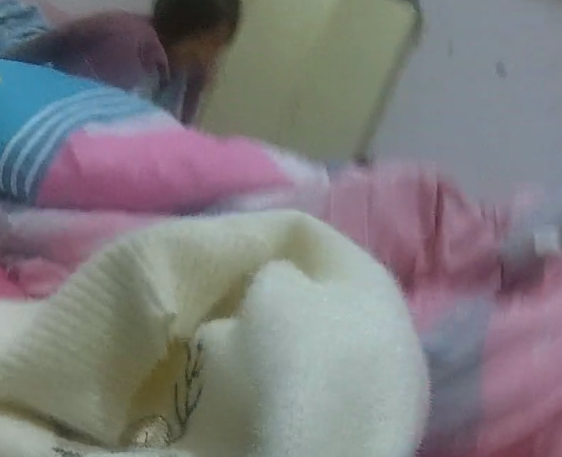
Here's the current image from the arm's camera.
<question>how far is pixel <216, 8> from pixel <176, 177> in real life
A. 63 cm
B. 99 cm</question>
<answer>A</answer>
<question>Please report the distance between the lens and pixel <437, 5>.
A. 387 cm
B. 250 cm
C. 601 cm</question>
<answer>B</answer>
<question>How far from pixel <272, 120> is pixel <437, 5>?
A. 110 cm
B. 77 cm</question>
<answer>A</answer>
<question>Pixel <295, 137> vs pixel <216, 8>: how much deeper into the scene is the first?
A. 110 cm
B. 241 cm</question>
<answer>A</answer>
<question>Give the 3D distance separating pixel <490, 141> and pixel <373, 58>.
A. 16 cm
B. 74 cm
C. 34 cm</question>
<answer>B</answer>
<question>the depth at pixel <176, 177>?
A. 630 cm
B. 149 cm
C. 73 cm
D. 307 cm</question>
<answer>C</answer>
